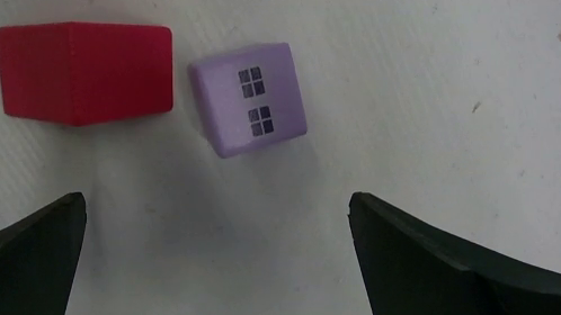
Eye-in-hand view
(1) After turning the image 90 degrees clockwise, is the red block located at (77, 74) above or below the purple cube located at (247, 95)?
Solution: Above
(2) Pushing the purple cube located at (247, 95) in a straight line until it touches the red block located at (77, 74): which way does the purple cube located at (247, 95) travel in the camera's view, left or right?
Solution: Left
